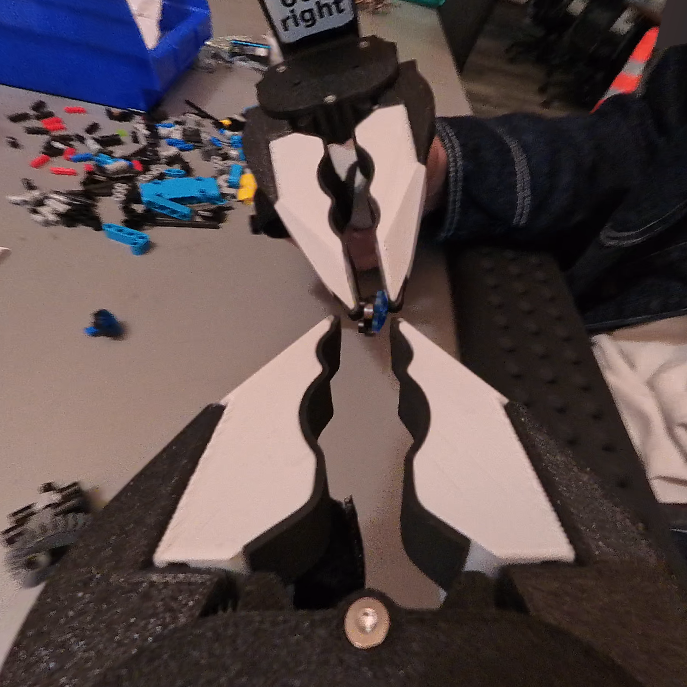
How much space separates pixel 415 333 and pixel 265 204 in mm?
122

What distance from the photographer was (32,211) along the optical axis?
11.95 inches

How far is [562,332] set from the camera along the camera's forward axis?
0.28 meters

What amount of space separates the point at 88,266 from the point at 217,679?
0.29m

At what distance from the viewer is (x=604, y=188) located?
315 millimetres

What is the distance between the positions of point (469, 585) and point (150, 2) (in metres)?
0.60

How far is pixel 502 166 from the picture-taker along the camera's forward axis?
0.30m

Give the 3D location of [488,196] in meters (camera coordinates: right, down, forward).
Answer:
(0.109, -0.108, 0.298)

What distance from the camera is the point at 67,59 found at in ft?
1.31

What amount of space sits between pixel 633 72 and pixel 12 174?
247.3 centimetres

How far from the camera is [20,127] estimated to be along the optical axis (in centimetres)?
38.0

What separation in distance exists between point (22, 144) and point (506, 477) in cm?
45.3

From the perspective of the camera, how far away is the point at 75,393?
0.714ft

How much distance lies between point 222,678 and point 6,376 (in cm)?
23.4

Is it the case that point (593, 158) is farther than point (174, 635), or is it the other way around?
point (593, 158)

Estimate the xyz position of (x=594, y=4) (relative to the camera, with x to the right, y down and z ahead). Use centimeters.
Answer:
(180.6, -241.0, 287.0)

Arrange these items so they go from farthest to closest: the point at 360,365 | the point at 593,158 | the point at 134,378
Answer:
the point at 593,158, the point at 360,365, the point at 134,378

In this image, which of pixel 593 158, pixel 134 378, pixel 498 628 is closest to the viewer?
pixel 498 628

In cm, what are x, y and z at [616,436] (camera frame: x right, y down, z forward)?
(16.1, 5.5, 22.3)

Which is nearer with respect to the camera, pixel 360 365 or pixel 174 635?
pixel 174 635

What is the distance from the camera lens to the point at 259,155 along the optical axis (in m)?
0.19

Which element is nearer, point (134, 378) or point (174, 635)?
point (174, 635)

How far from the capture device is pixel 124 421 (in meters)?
0.21
